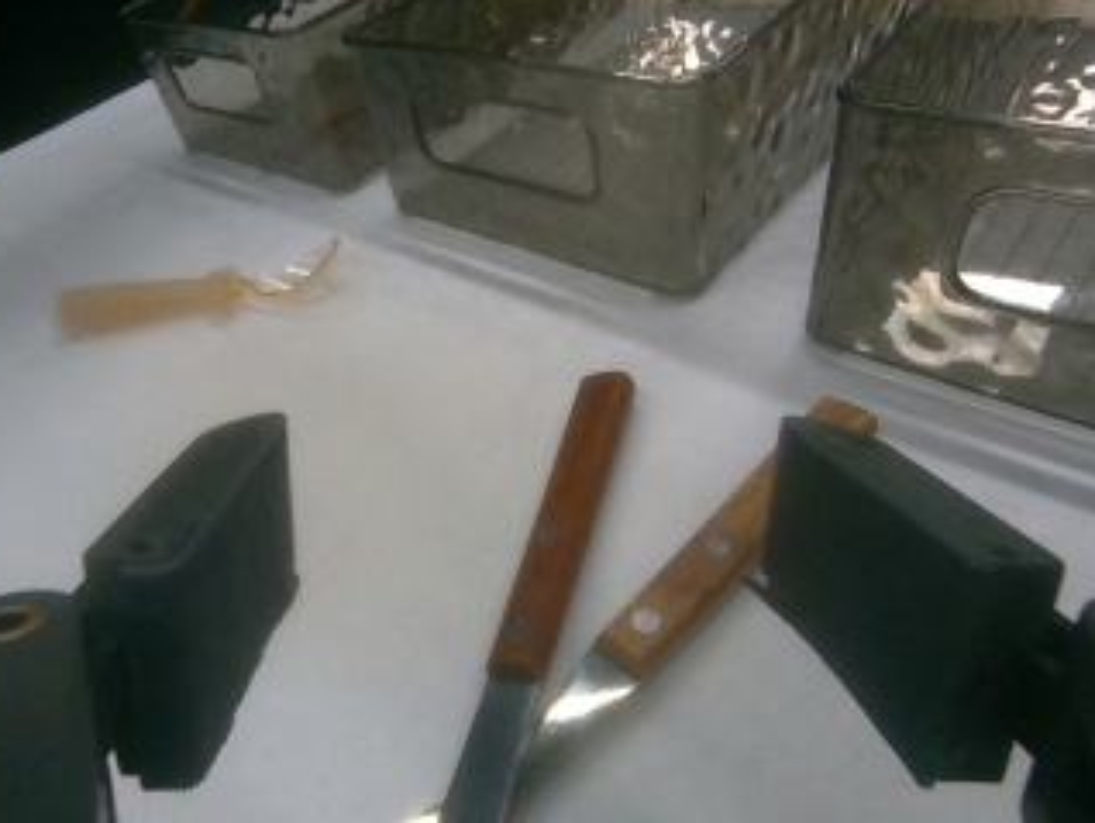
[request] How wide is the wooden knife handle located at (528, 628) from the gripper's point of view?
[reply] roughly 14 millimeters
